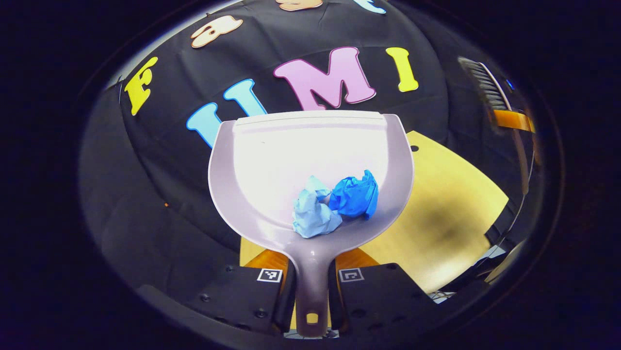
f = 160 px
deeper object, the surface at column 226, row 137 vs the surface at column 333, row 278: The surface at column 226, row 137
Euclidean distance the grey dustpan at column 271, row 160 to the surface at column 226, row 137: 6 centimetres
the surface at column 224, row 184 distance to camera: 13 centimetres
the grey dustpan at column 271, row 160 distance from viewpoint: 15 centimetres
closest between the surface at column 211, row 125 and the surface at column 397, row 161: The surface at column 397, row 161
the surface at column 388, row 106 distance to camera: 47 centimetres
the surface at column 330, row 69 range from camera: 35 centimetres
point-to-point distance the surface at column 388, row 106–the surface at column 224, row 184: 59 centimetres
